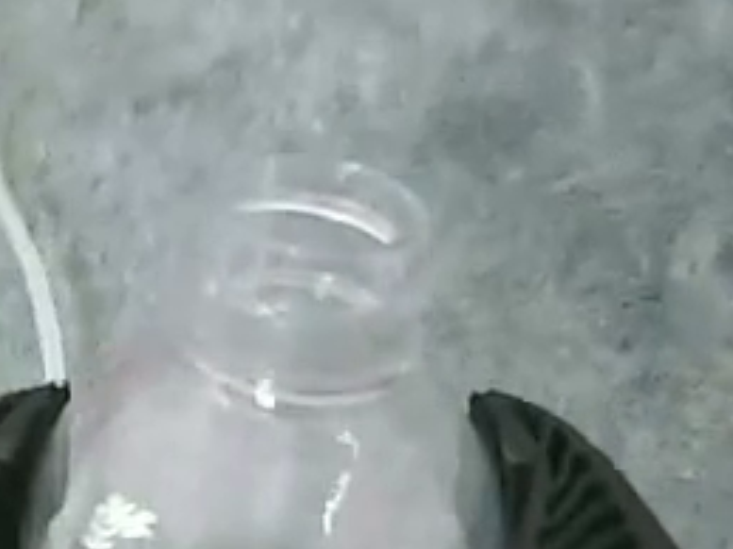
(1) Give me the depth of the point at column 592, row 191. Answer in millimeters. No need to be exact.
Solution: 219 millimetres
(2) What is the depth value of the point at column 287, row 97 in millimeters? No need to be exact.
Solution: 222 millimetres
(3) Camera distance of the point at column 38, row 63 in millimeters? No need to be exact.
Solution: 224 millimetres
